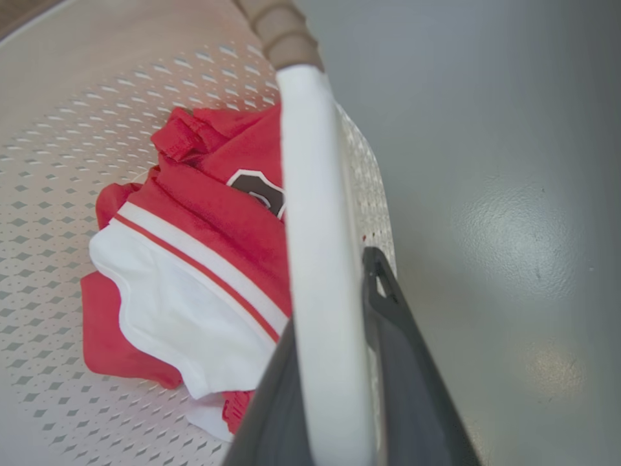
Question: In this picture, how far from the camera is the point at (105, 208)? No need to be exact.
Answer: 21 centimetres

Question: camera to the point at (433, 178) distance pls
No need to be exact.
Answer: 21 centimetres

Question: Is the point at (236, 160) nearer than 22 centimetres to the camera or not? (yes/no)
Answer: Yes

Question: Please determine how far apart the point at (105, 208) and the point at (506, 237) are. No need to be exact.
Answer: 26 centimetres

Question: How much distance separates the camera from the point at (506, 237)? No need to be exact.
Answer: 19 centimetres

